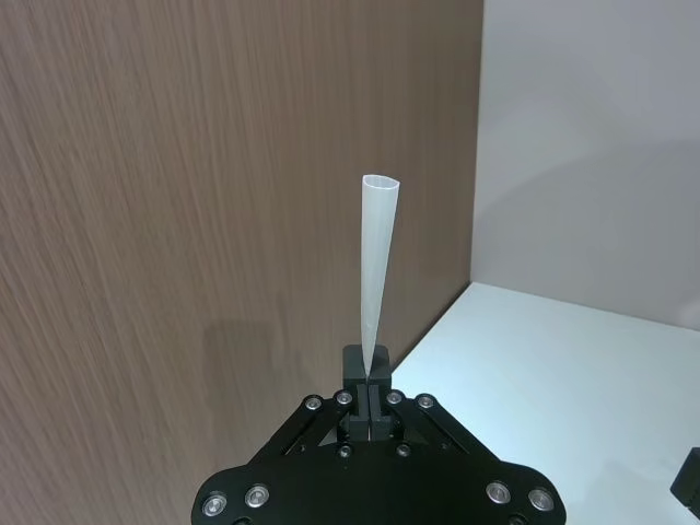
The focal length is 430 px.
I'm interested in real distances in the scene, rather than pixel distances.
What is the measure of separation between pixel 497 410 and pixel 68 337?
433 millimetres

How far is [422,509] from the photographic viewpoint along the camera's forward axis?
0.396 feet

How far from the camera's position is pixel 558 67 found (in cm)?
55.0

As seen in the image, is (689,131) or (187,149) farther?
(689,131)

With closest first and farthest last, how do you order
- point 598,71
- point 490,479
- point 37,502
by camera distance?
point 490,479 < point 37,502 < point 598,71

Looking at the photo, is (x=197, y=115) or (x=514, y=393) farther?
(x=514, y=393)

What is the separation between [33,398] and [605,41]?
0.648 metres

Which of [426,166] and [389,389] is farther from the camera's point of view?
[426,166]

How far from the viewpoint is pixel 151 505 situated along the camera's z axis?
0.946ft

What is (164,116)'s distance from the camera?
23.9 cm

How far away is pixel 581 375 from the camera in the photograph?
535mm

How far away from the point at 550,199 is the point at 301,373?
45.5 centimetres

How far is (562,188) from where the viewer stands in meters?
0.613

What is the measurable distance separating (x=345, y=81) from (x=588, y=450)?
429mm

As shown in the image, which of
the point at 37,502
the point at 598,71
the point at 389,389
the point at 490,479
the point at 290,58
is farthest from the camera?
the point at 598,71

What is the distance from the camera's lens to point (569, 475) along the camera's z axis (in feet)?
1.342

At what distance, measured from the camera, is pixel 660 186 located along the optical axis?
549 mm

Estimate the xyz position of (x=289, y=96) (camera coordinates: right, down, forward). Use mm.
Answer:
(-44, -123, 314)

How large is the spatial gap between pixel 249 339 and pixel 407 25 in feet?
1.105

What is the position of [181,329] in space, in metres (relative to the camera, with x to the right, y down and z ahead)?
(-0.109, 0.042, 0.278)

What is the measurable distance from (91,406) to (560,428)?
44.6 cm

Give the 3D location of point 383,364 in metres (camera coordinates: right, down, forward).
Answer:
(0.013, 0.039, 0.166)

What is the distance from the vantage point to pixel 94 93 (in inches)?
8.15
